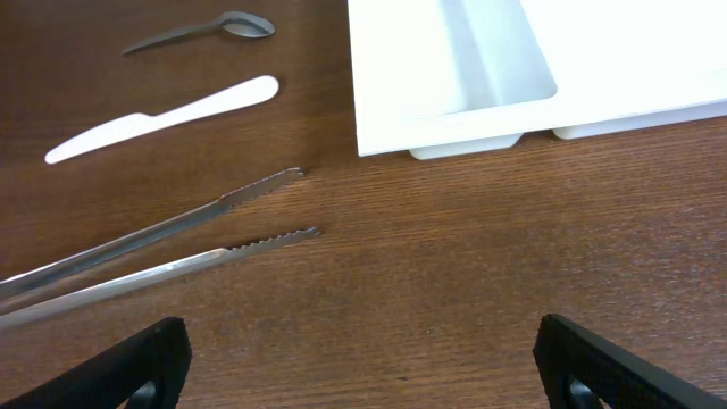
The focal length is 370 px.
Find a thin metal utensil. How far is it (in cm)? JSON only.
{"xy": [218, 256], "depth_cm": 20.3}
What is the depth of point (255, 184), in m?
0.220
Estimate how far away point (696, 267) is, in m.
0.163
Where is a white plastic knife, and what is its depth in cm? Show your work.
Position in the image: (253, 91)
Endpoints: (49, 151), (279, 84)
Apparent size = √((279 - 49)² + (151 - 84)²) = 240 px
Physical size ≈ 17.5 cm
Depth = focal length × physical size / apparent size = 370 × 17.5 / 240 = 27.0 cm
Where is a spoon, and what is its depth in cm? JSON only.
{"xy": [248, 26], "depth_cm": 28.8}
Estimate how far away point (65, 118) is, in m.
0.281
